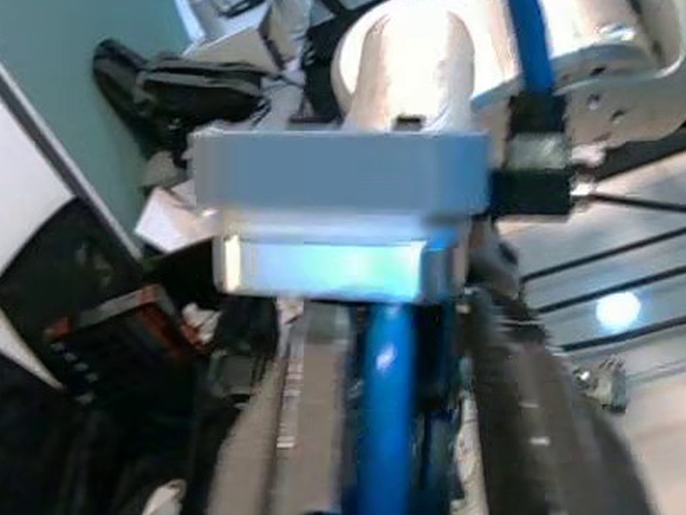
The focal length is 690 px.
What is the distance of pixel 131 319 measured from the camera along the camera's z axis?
942mm

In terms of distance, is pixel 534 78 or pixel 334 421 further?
pixel 534 78

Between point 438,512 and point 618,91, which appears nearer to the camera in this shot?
point 438,512

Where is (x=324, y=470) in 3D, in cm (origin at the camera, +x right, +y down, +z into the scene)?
(-0.2, 2.2, 7.2)

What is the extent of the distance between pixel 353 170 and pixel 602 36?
0.141 metres

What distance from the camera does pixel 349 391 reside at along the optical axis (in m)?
0.082

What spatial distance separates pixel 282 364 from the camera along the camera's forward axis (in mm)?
84

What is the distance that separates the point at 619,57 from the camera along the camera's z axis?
212mm

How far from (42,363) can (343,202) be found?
1.002 metres

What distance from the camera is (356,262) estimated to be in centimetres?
9.6

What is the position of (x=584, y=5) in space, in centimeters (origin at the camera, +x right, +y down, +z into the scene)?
(7.9, -8.2, 21.5)

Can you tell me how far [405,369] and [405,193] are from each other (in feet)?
0.099

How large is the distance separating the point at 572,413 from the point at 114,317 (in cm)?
93.2

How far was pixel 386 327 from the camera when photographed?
0.088m

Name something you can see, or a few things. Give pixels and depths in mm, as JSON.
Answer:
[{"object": "blue bar", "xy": [383, 457], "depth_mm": 79}]

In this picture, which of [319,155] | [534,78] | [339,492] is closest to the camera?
[339,492]

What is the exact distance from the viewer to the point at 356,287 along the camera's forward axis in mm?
90

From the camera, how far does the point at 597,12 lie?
213mm
